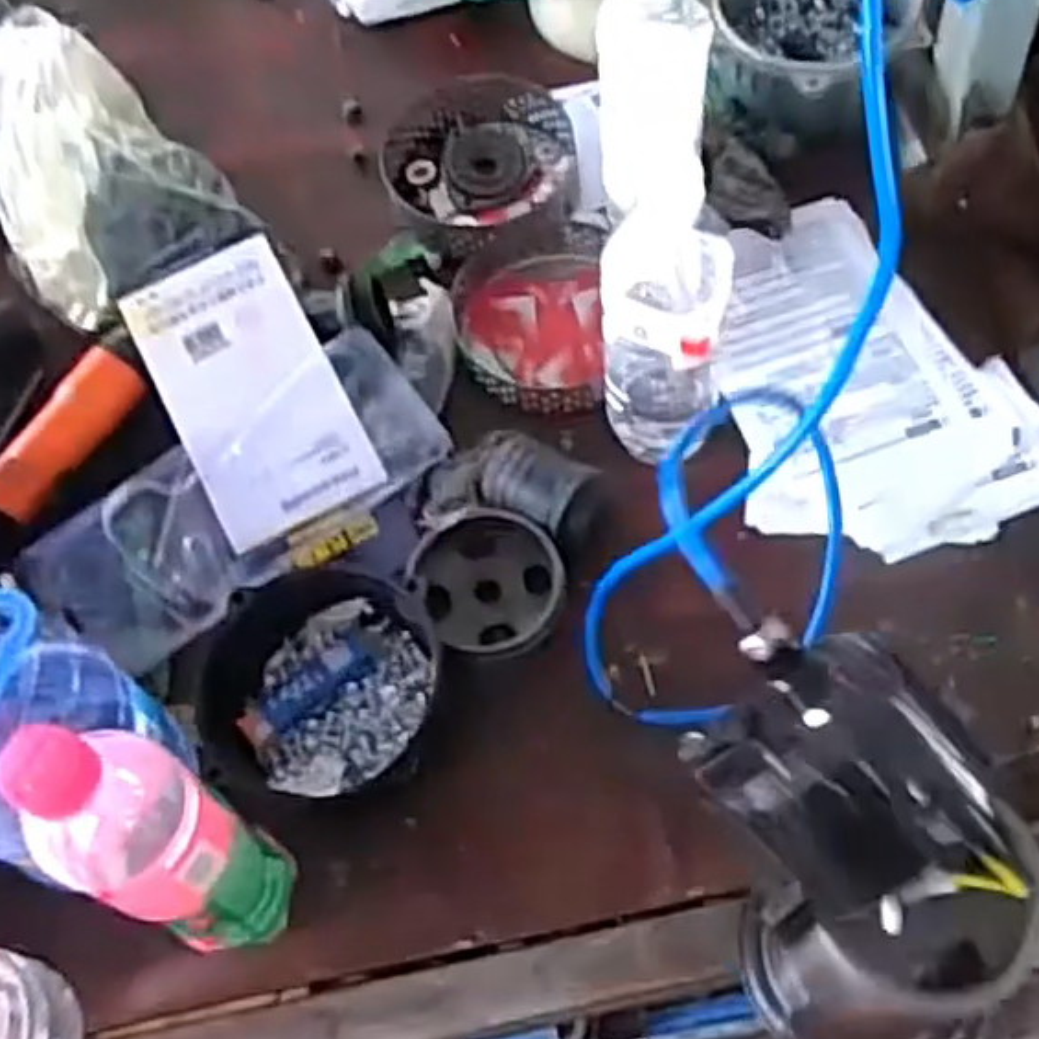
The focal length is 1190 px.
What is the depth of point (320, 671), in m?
0.598
